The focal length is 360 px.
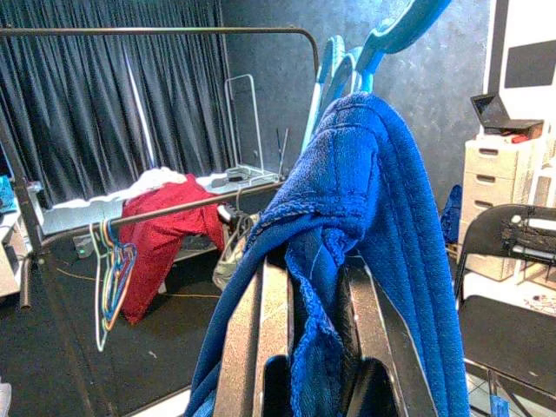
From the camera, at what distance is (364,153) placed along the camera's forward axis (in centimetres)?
9.6

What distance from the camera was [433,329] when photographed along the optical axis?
0.096 meters

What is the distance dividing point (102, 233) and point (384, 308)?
2.944 ft

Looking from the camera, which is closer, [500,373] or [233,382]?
[233,382]

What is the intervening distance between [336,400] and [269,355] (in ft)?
0.059

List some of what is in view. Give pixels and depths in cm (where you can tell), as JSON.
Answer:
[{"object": "black chair", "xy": [484, 234], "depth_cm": 103.6}, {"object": "light blue hanger", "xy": [407, 18]}]

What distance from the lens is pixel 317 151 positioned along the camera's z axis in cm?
9.8

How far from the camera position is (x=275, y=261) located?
3.29 inches

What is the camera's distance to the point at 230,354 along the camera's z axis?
67 millimetres

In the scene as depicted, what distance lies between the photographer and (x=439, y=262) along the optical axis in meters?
0.098

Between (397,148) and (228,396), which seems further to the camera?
(397,148)

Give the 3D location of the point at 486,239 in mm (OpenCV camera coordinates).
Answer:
(608, 95, 1034)

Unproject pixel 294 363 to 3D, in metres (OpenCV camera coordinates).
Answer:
(0.003, 0.030, 0.067)

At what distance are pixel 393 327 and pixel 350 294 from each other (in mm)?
11

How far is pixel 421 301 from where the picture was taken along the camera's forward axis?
3.80 inches

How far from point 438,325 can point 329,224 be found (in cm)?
4.3

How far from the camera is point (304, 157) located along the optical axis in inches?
4.00

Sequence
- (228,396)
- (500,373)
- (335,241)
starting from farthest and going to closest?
(500,373) → (335,241) → (228,396)
